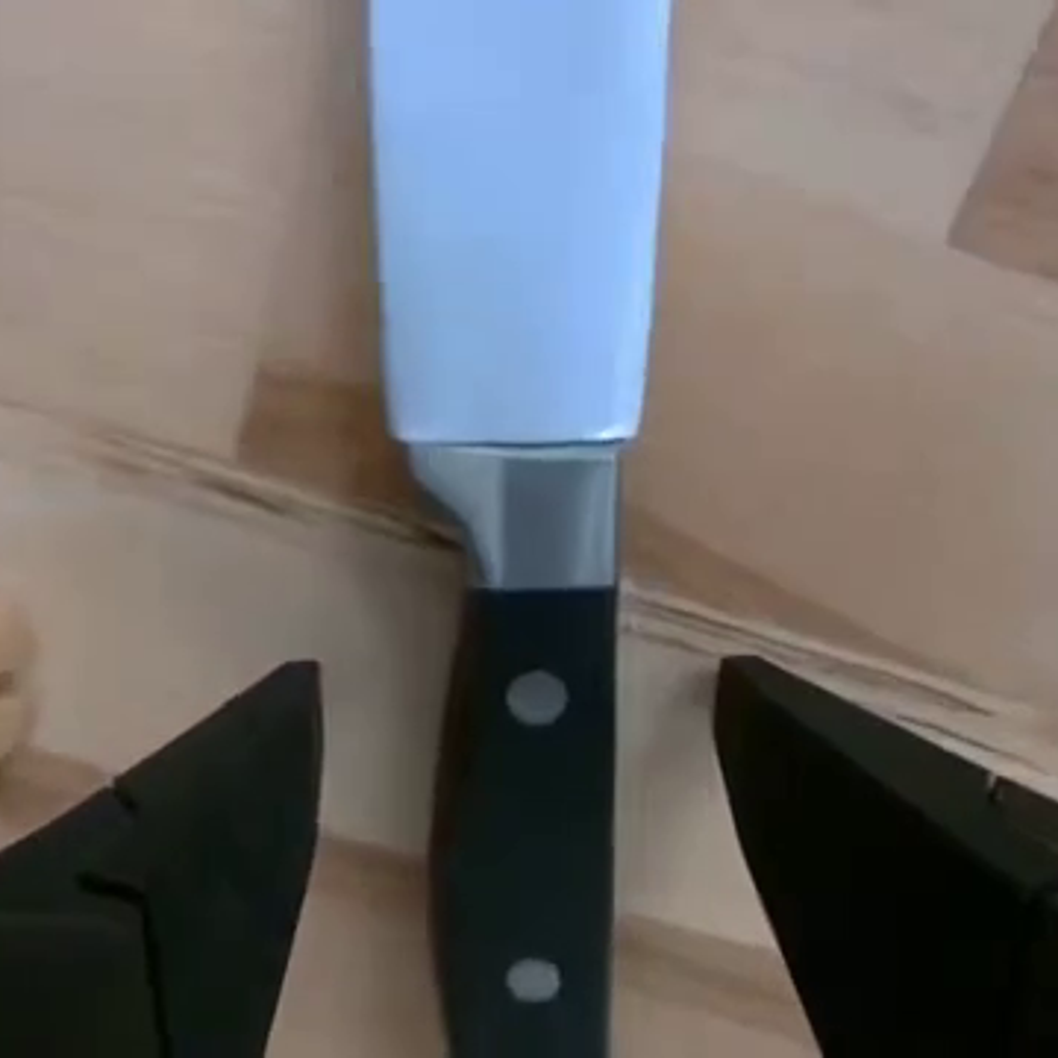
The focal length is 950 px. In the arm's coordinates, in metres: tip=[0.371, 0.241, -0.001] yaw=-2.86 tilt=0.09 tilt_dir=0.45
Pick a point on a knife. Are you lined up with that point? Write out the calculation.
Knife: at (515, 83)
Spot straight below the gripper: (537, 694)
Gap right in the picture ≈ -0.004 m
Gap up in the picture ≈ 0.064 m
Picture right, in the arm's axes = (cos(yaw), sin(yaw)) = (cos(-2.86), sin(-2.86)) = (-0.961, -0.278)
Picture up, in the arm's axes = (-sin(yaw), cos(yaw)) = (0.278, -0.961)
Move = gap right · picture right + gap up · picture up = -0.004 · (-0.961, -0.278) + 0.064 · (0.278, -0.961) = (0.022, -0.060) m
Target = tip + move = (0.371, 0.241) + (0.022, -0.060) = (0.393, 0.181) m
Distance to move = √(0.022² + (-0.060)²) = 0.064 m
Lined up (within 0.02 m)? 0.064 ≥ 0.02, so no
